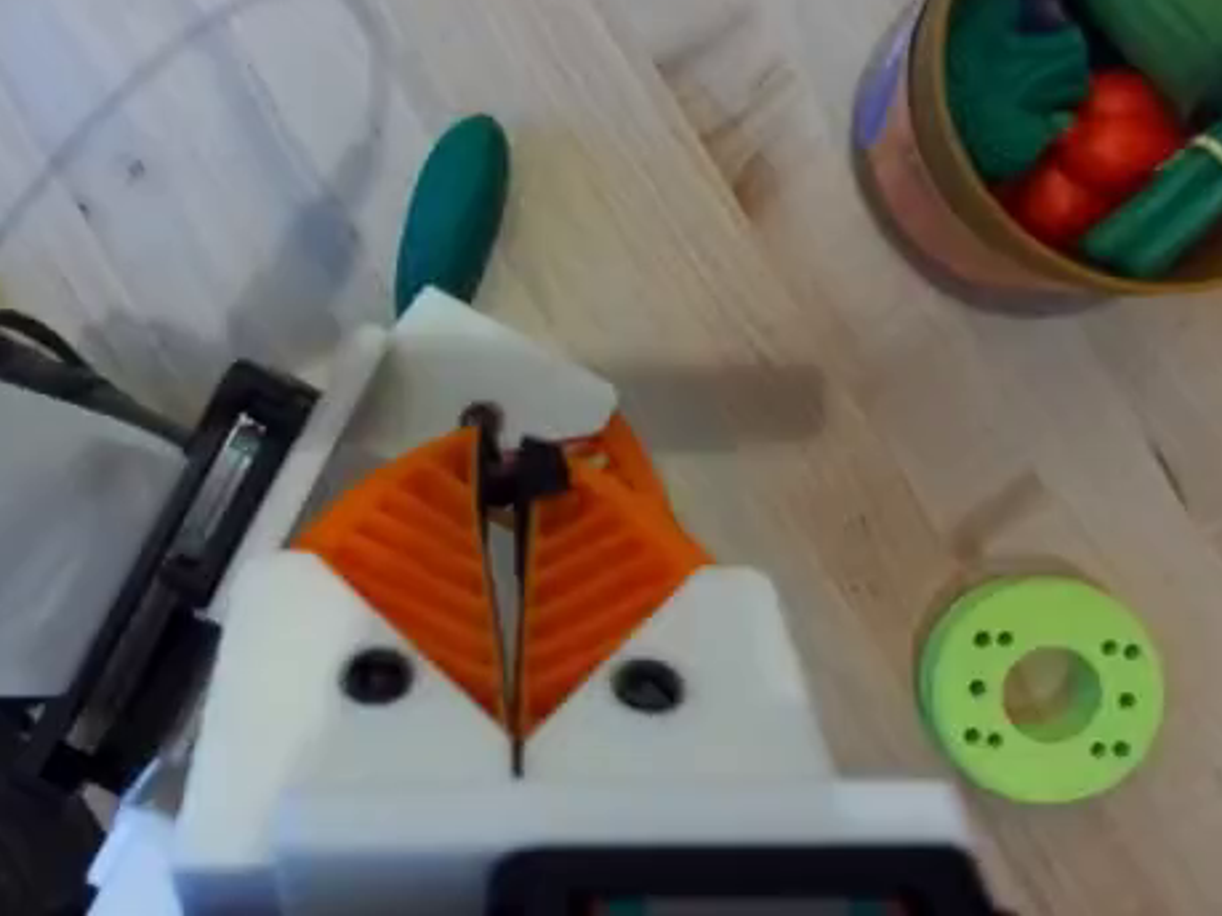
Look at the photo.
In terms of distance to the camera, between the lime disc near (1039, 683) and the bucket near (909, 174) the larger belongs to the lime disc.
